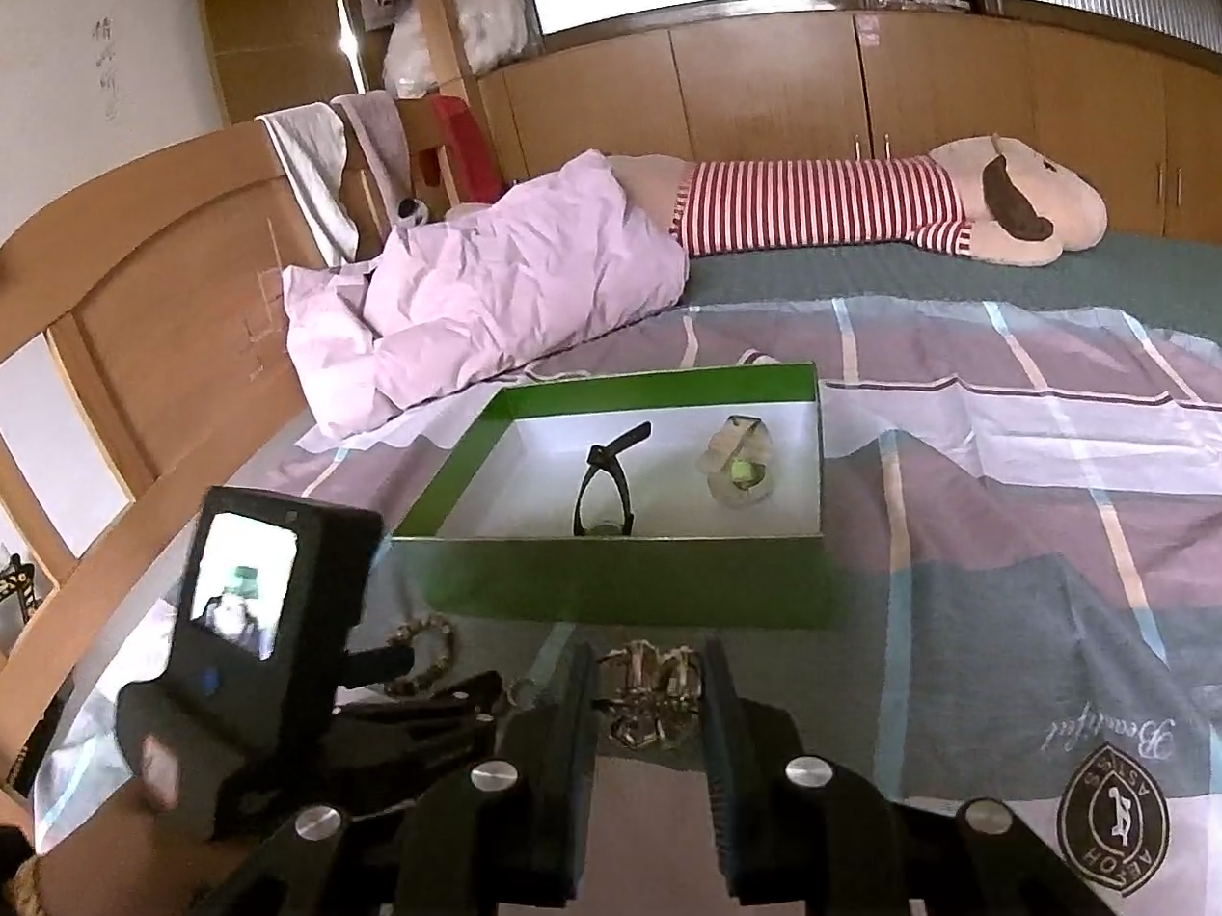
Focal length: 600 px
I'd like to know the width of the green box. Tell me briefly.
Looks like 296 mm.
How far does the camera sit from the green box? Tell me briefly.
I'd say 315 mm.
Find the distance between the bedspread at x=1098, y=559 and the camera. Tell me briefly.
About 319 mm.
